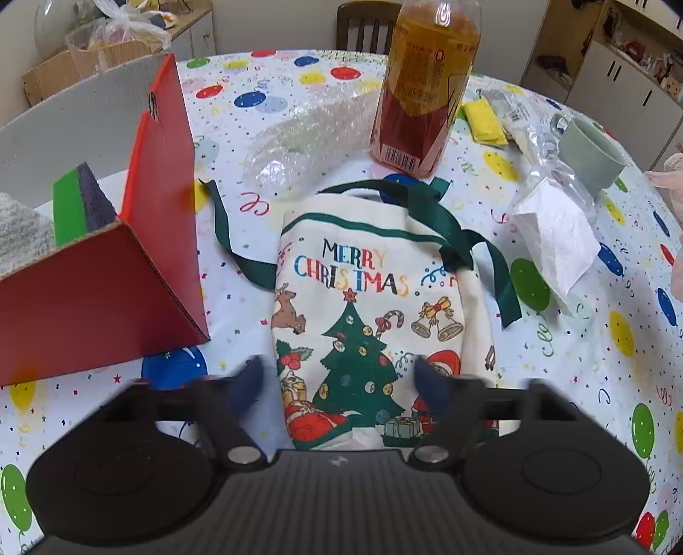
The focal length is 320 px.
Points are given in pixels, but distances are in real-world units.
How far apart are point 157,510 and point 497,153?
0.409m

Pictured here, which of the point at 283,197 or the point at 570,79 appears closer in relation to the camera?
the point at 283,197

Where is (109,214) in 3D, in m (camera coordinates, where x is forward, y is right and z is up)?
(0.179, -0.162, 0.050)

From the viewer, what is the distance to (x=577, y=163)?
0.275 meters

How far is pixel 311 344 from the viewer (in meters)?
0.154

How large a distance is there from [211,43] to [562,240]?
45.46 inches

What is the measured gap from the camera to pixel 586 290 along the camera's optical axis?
8.97 inches

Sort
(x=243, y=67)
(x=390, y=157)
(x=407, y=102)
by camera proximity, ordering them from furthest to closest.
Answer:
(x=243, y=67) > (x=390, y=157) > (x=407, y=102)

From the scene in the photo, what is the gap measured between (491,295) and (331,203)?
131mm

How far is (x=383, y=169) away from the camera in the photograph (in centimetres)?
27.9

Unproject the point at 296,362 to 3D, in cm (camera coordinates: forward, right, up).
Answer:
(14.6, -2.0, -3.6)

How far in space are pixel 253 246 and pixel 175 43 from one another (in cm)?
69.3

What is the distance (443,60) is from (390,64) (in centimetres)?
4.6

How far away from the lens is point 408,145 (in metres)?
0.252

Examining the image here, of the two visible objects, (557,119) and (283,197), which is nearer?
(283,197)

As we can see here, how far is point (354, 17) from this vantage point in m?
0.820

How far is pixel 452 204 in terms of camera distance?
26.4 cm

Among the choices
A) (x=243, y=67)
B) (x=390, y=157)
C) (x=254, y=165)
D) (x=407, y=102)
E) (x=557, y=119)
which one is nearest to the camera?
(x=407, y=102)

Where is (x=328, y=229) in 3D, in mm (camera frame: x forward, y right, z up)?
(189, -7, 33)

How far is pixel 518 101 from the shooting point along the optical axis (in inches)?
13.01

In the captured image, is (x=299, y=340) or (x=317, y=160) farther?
(x=317, y=160)

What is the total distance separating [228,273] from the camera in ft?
0.683

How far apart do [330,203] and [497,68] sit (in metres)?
1.394
